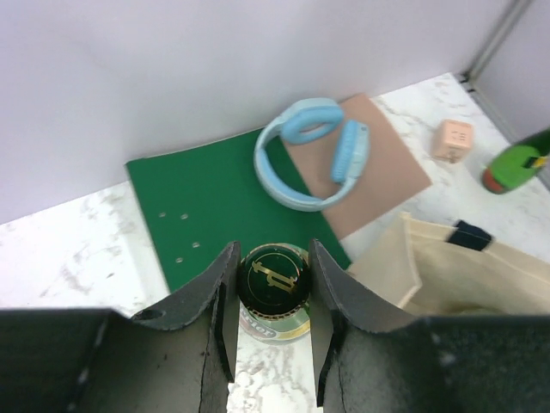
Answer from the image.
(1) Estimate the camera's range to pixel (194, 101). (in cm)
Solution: 53.9 cm
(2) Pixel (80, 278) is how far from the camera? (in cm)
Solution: 57.2 cm
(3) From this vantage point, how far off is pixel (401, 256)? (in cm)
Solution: 35.1 cm
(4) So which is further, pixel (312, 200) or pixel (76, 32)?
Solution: Pixel (312, 200)
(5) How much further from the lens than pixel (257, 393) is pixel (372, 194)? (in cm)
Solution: 56.3 cm
